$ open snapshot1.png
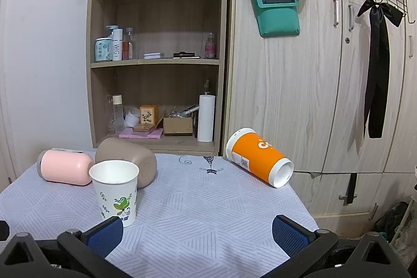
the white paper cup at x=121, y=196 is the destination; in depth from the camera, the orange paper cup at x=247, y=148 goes closer
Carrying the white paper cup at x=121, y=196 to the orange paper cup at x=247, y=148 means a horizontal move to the right in the frame.
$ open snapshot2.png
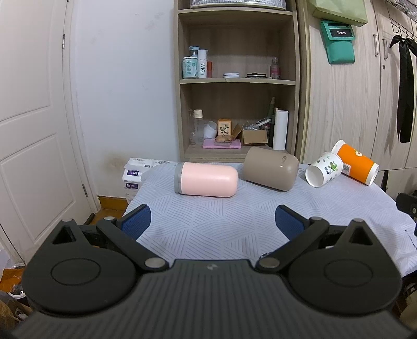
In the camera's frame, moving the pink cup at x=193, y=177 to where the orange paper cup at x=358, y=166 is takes 399 mm right, 18 mm up and 35 mm forward.
